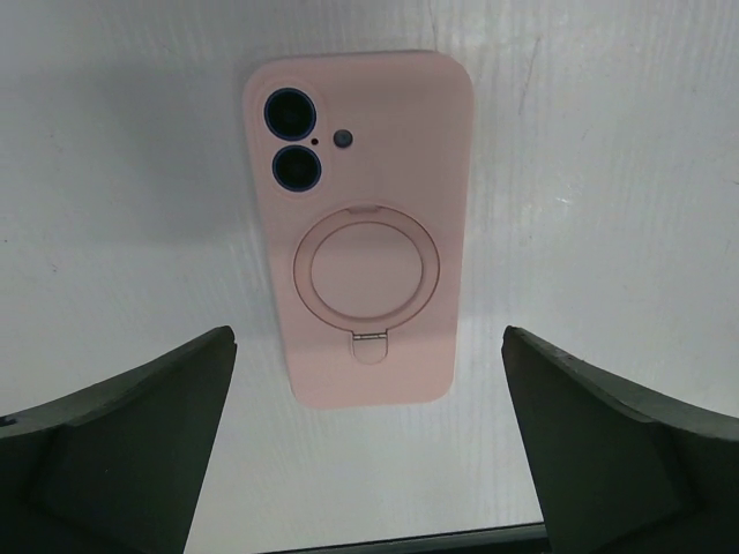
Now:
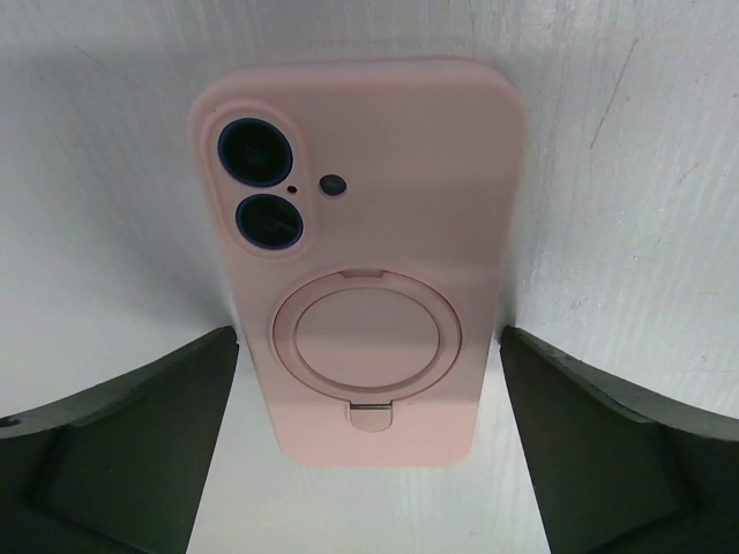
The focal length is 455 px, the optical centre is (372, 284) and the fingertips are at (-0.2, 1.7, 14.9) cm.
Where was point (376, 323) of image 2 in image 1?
[373, 257]
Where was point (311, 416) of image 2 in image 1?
[320, 350]
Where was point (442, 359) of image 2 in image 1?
[425, 286]
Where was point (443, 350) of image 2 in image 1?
[426, 277]
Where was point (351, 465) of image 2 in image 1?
[353, 402]
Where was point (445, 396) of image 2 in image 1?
[429, 322]
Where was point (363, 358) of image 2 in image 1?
[363, 290]
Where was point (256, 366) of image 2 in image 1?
[277, 303]
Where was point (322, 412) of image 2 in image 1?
[330, 346]
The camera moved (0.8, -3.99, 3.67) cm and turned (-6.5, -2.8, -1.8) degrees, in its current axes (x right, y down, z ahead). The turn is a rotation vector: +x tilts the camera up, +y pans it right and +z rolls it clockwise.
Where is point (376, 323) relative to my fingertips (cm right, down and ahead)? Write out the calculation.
Same point in image 1: (373, 257)
Lens distortion: small
Without the rotation = (373, 257) rotated by (6.5, 2.8, 1.8) degrees = (397, 205)
Parallax in y = 205 - 323 = -118 px
Pixels from centre = 205 - 284 = -79 px
Depth = (focal length * move down - pixels from centre * move ahead) / parallax = (455 * (-3.99) - (-79) * 3.67) / (-118) = (-1815.45 - (-289.93)) / (-118) = -1525.52 / (-118) = 12.9 cm
Right of the camera = (x - centre x) * depth / focal length = (376 - 372) * 12.9 / 455 = 0.1 cm
Down from the camera = (y - centre y) * depth / focal length = (323 - 284) * 12.9 / 455 = 1.1 cm
From the fingertips = (right, down, depth) - fingertips = (0.1, 1.1, 12.9) - (-0.2, 1.7, 14.9) = (0.3, -0.6, -2.0) cm
Between the fingers? no
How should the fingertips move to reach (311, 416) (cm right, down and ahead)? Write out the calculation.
Same point in image 1: (320, 350)
Lens distortion: small
Without the rotation = (320, 350) rotated by (6.5, 2.8, 1.8) degrees = (342, 296)
Parallax in y = 296 - 416 = -120 px
Pixels from centre = 296 - 284 = 12 px
Depth = (focal length * move down - pixels from centre * move ahead) / parallax = (455 * (-3.99) - 12 * 3.67) / (-120) = (-1815.45 - 44.04) / (-120) = -1859.49 / (-120) = 15.5 cm
Right of the camera = (x - centre x) * depth / focal length = (311 - 372) * 15.5 / 455 = -2.1 cm
Down from the camera = (y - centre y) * depth / focal length = (416 - 284) * 15.5 / 455 = 4.5 cm
From the fingertips = (right, down, depth) - fingertips = (-2.1, 4.5, 15.5) - (-0.2, 1.7, 14.9) = (-1.9, 2.8, 0.6) cm
Between the fingers? no
